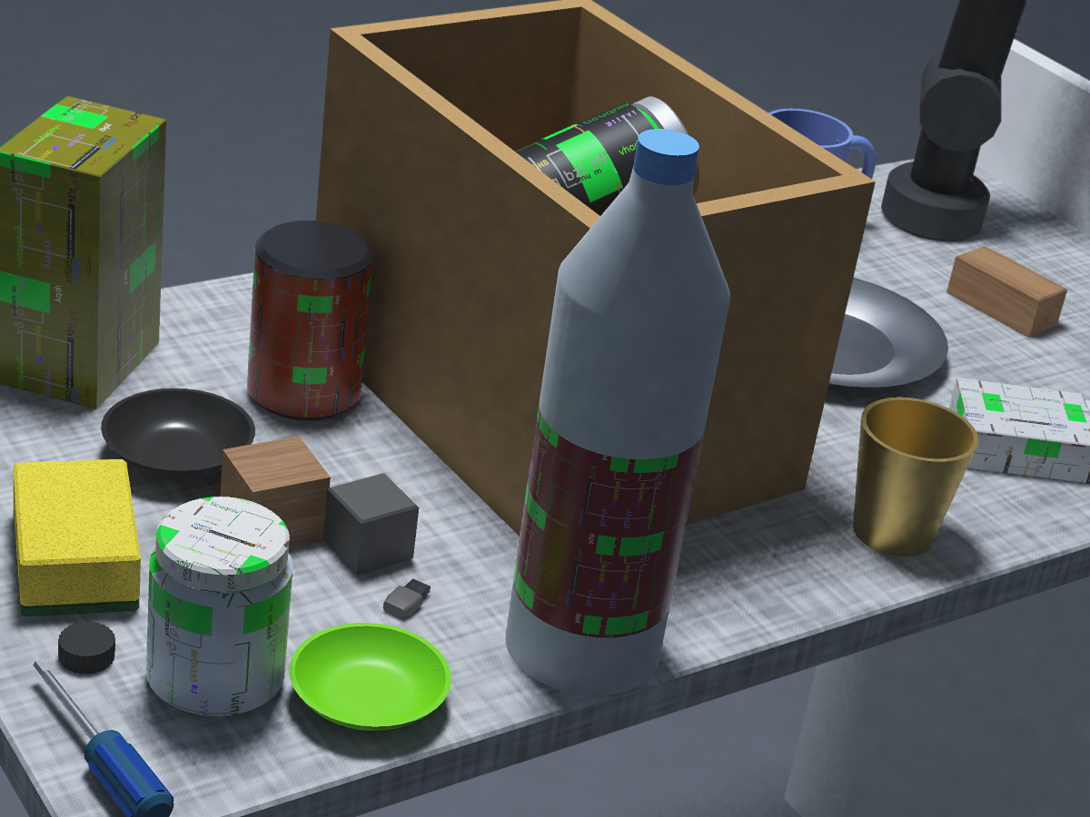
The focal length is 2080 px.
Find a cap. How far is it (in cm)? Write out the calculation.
Position in the image: (86, 647)
Endpoints: (58, 648), (114, 648)
Apparent span = 114 - 58 = 56 px
True span: about 2.9 cm
Depth = focal length * true span / apparent span = 2080 * 2.9 / 56 = 107.7 cm
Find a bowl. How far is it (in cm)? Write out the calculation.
Position in the image: (175, 432)
Endpoints: (102, 434), (254, 434)
Apparent span = 254 - 102 = 152 px
True span: about 9.2 cm
Depth = focal length * true span / apparent span = 2080 * 9.2 / 152 = 125.9 cm
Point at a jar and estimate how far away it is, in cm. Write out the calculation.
Position in the image: (219, 606)
Endpoints: (211, 716), (225, 496)
Apparent span = sqrt((225 - 211)^2 + (716 - 496)^2) = 220 px
True span: about 11.4 cm
Depth = focal length * true span / apparent span = 2080 * 11.4 / 220 = 107.8 cm
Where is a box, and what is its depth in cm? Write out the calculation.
Position in the image: (80, 250)
Endpoints: (74, 403), (84, 100)
Apparent span = sqrt((84 - 74)^2 + (403 - 100)^2) = 303 px
True span: about 19.1 cm
Depth = focal length * true span / apparent span = 2080 * 19.1 / 303 = 131.1 cm
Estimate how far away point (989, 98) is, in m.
1.614
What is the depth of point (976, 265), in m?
1.572
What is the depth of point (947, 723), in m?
1.993
